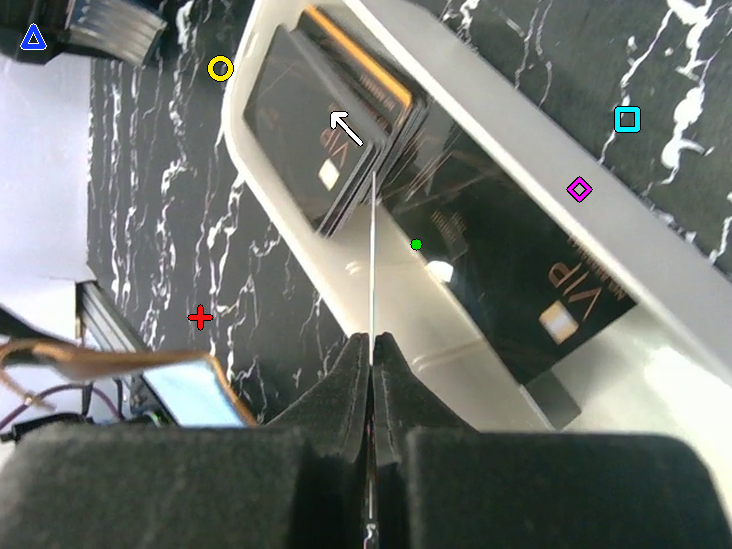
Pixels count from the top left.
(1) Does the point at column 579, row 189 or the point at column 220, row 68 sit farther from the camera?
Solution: My answer is the point at column 220, row 68.
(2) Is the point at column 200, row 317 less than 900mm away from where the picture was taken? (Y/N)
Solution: Y
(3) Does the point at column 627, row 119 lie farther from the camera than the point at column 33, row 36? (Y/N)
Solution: N
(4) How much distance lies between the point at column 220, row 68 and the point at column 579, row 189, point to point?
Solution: It comes to 346mm.
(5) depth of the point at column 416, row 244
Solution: Approximately 204mm.
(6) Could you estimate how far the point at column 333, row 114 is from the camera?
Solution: Somewhere near 212mm.
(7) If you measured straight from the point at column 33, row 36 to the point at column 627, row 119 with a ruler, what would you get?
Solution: I'd say 485mm.
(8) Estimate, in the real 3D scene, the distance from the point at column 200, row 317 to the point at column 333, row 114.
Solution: Best guess: 328mm.
